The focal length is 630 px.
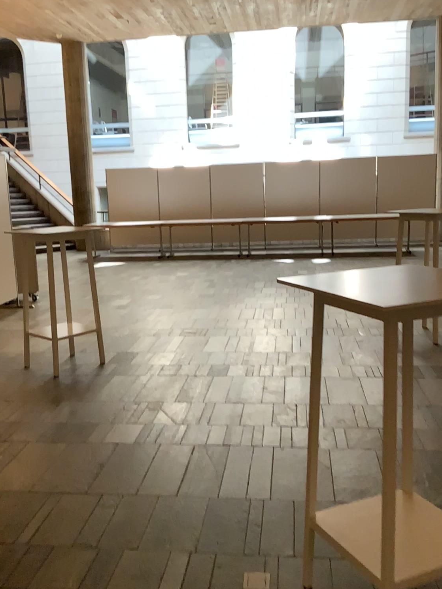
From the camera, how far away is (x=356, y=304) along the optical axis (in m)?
2.02

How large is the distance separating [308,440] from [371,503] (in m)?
0.50

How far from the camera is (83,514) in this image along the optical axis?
297 cm

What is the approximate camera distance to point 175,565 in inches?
101

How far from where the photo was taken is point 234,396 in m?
4.53

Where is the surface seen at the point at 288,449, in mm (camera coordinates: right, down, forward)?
(380, 882, 3641)

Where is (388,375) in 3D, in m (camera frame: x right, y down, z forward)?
(0.50, 0.24, 1.92)

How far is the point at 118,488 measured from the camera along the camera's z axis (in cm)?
323

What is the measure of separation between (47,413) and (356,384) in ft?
7.20

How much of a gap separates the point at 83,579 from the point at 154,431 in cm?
147

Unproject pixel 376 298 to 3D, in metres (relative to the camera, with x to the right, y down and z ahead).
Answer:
(0.49, 0.01, 1.99)

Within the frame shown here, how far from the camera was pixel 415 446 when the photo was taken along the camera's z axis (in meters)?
3.58

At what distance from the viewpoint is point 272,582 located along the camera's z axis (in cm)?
245

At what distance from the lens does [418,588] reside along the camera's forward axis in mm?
2293

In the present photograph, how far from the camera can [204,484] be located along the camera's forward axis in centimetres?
324
